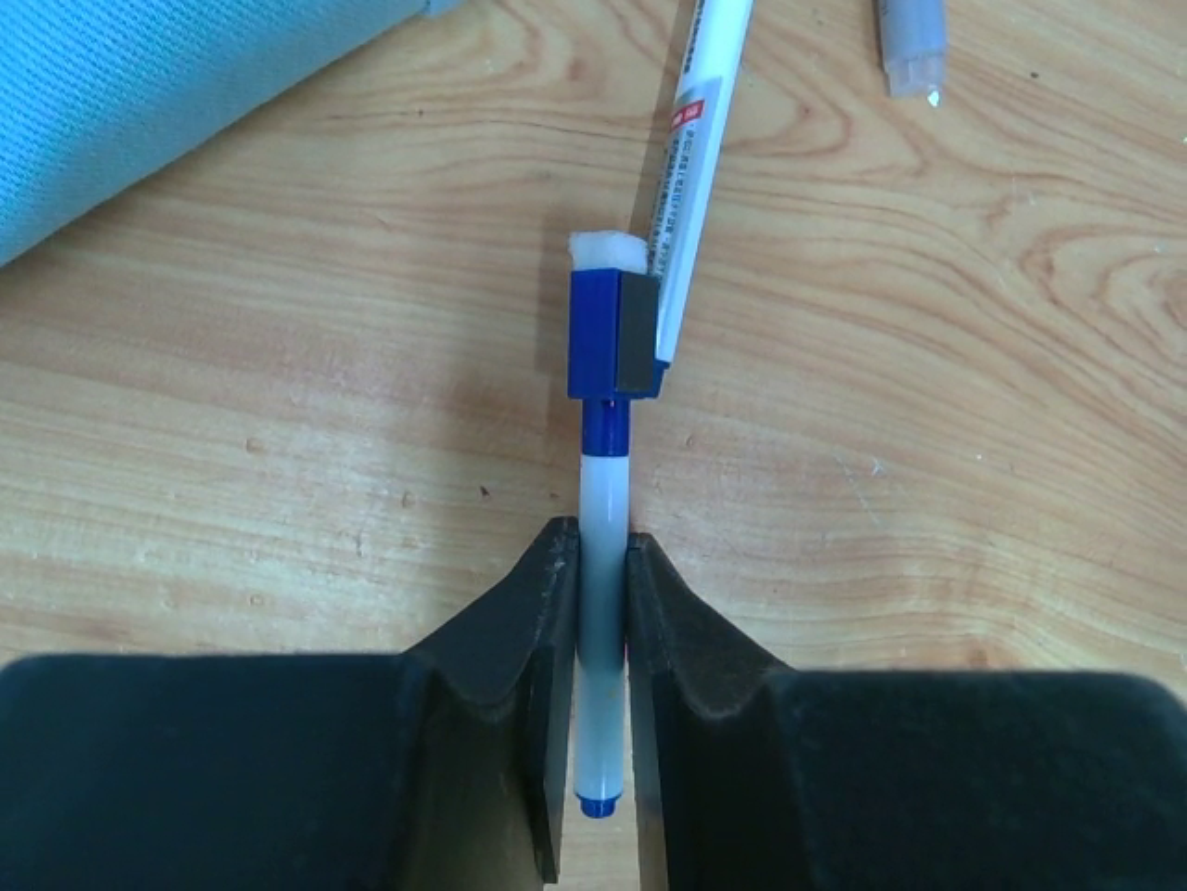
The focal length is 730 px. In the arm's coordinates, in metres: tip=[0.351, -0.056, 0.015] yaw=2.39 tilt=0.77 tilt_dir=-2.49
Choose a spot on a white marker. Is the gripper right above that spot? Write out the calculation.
White marker: at (687, 166)
Where the gripper would land: (601, 542)
Offset right in the image ~ 0.013 m
Offset up in the image ~ 0.074 m
Image right, in the arm's axes = (cos(yaw), sin(yaw)) = (cos(2.39), sin(2.39)) = (-0.731, 0.683)
Image up, in the arm's axes = (-sin(yaw), cos(yaw)) = (-0.683, -0.731)
Move = offset right * image right + offset up * image up = 0.013 * (-0.731, 0.683) + 0.074 * (-0.683, -0.731) = (-0.060, -0.045) m
Target = tip + move = (0.351, -0.056) + (-0.060, -0.045) = (0.291, -0.101) m
Length of the move = sqrt((-0.060)**2 + (-0.045)**2) = 0.075 m
Lined up (within 0.02 m)? 0.075 >= 0.02, so no
